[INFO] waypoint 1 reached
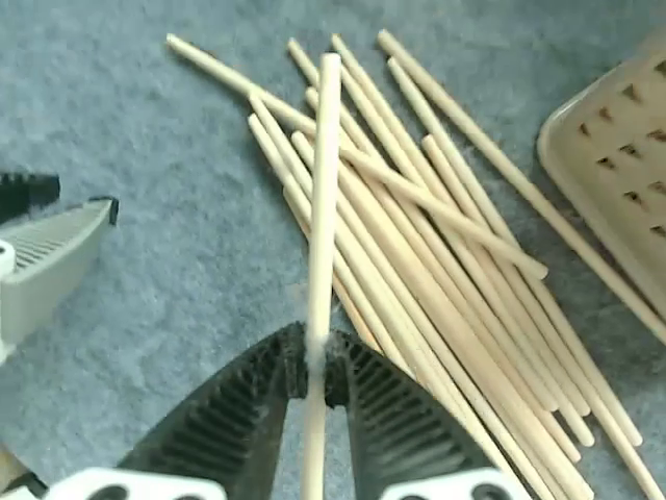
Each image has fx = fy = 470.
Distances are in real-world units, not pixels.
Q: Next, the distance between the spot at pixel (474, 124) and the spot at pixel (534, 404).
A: 121 millimeters
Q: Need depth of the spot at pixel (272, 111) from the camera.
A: 207 millimeters
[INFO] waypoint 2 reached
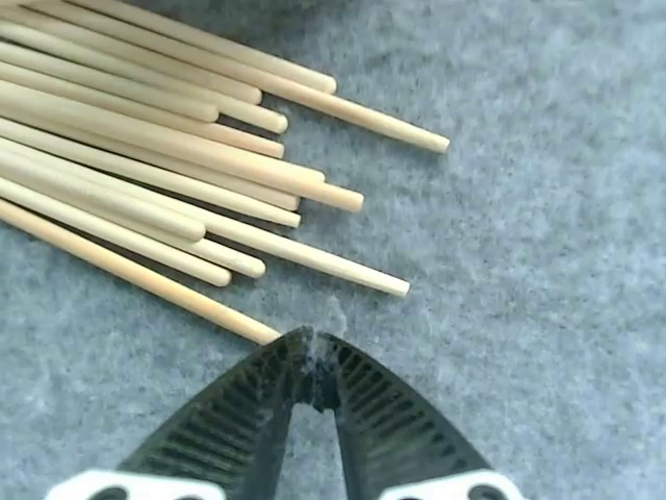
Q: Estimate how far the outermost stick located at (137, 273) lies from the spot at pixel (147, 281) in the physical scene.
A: 4 millimeters
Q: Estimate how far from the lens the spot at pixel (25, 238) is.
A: 146 millimeters
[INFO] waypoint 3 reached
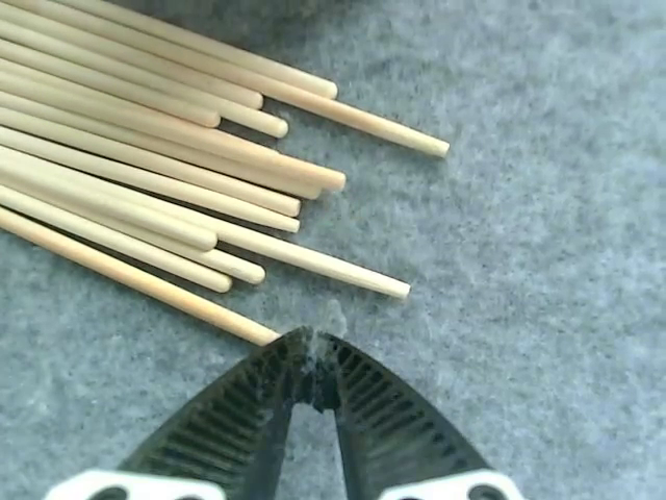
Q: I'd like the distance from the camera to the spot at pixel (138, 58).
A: 151 millimeters
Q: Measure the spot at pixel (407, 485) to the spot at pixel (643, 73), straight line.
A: 142 millimeters
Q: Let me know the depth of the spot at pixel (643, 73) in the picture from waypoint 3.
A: 145 millimeters
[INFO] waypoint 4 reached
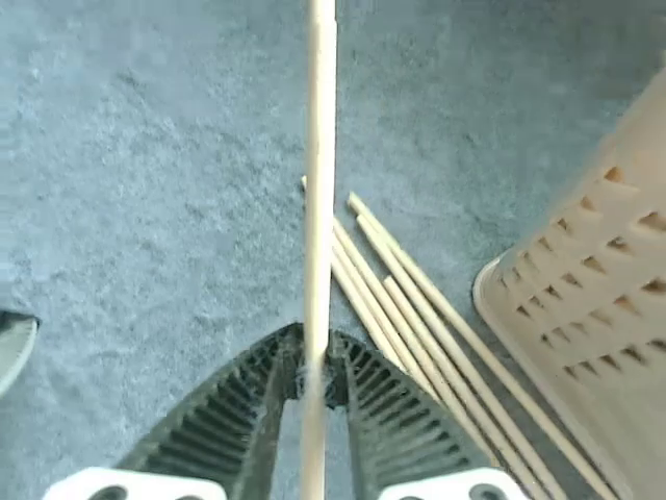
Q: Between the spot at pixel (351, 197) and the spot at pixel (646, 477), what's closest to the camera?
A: the spot at pixel (646, 477)
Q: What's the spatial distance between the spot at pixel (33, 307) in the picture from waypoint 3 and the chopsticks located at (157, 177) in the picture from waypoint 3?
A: 55 millimeters
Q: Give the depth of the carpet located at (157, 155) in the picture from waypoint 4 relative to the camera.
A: 274 millimeters
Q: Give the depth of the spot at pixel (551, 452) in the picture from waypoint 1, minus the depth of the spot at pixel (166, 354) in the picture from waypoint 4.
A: -44 millimeters
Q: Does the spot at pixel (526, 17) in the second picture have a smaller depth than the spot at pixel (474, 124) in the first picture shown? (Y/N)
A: Y
